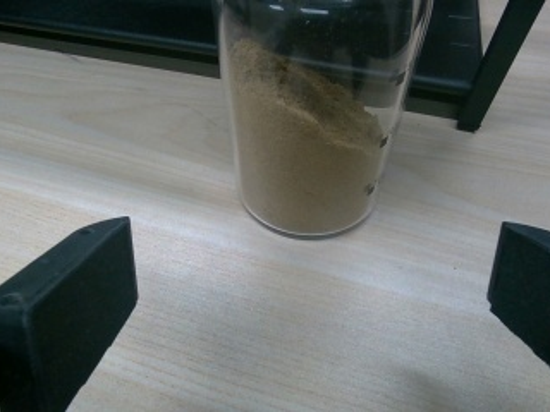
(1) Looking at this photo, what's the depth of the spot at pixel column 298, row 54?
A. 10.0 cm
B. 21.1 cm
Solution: A
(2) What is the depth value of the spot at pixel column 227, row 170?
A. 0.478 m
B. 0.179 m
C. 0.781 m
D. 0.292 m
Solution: B
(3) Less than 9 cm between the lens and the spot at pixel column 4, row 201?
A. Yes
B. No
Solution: B
